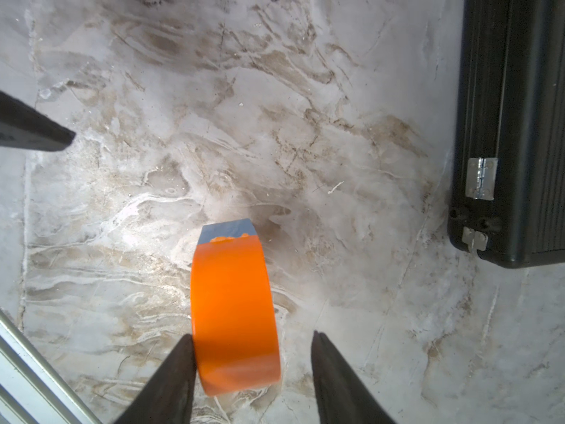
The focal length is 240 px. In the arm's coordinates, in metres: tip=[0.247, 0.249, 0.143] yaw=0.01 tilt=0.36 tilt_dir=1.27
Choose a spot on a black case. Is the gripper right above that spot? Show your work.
Black case: at (528, 121)
Spot straight below the gripper: (257, 346)
Gap right in the image ≈ 0.202 m
Gap up in the image ≈ 0.101 m
Image right, in the arm's axes = (cos(yaw), sin(yaw)) = (cos(0.01), sin(0.01)) = (1.000, 0.010)
Image up, in the arm's axes = (-sin(yaw), cos(yaw)) = (-0.010, 1.000)
Move = gap right × image right + gap up × image up = 0.202 × (1.000, 0.010) + 0.101 × (-0.010, 1.000) = (0.201, 0.103) m
New position = tip + move = (0.247, 0.249) + (0.201, 0.103) = (0.448, 0.352) m
Length of the move = √(0.201² + 0.103²) = 0.226 m
Lined up (within 0.02 m)? 0.226 ≥ 0.02, so no
